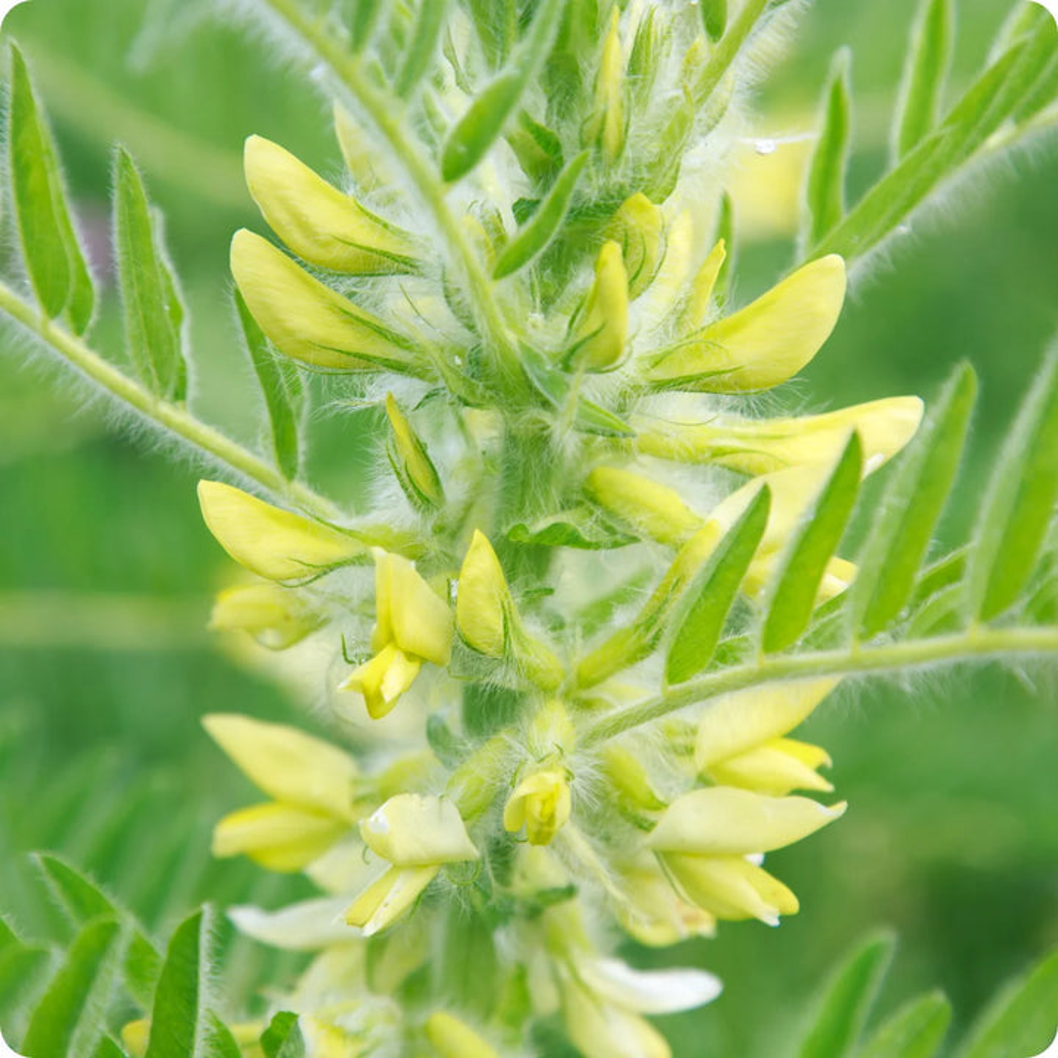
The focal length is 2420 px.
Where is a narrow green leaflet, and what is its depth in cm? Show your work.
Pixel: (43, 209)
Edges: (11, 50), (75, 332)
Span in the image = √((75 − 11)² + (332 − 50)²) = 289 px
True span ≈ 2.2 cm
Distance from the camera = focal length × true span ÷ span in the image = 2420 × 2.2 ÷ 289 = 18.4 cm
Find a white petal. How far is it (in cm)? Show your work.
Pixel: (650, 986)
Edges: (584, 979), (719, 994)
Span in the image = √((719 − 584)² + (994 − 979)²) = 136 px
True span ≈ 1.1 cm
Distance from the camera = focal length × true span ÷ span in the image = 2420 × 1.1 ÷ 136 = 19.6 cm
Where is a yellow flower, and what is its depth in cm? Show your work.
Pixel: (789, 438)
Edges: (639, 450), (916, 426)
Span in the image = √((916 − 639)² + (450 − 426)²) = 278 px
True span ≈ 2.1 cm
Distance from the camera = focal length × true span ÷ span in the image = 2420 × 2.1 ÷ 278 = 18.3 cm
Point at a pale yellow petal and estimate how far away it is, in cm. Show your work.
Pixel: (736, 822)
Edges: (651, 830), (841, 814)
Span in the image = √((841 − 651)² + (830 − 814)²) = 191 px
True span ≈ 1.4 cm
Distance from the camera = focal length × true span ÷ span in the image = 2420 × 1.4 ÷ 191 = 17.7 cm
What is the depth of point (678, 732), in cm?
19.2
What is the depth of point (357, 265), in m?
0.18
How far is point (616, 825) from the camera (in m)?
0.19
